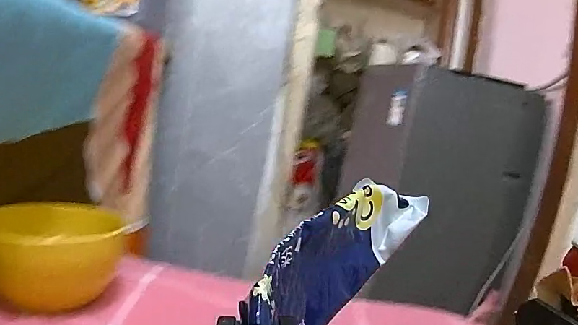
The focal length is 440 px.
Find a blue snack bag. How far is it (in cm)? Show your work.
Position in the image: (326, 259)
Edges: (271, 256), (340, 308)
Apparent span = sqrt((340 - 271)^2 + (308 - 256)^2) = 86 px
Real span: about 3.0 cm
Depth = focal length * real span / apparent span = 440 * 3.0 / 86 = 15.3 cm
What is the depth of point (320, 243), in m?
0.152
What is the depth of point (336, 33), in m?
1.801
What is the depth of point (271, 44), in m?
0.742
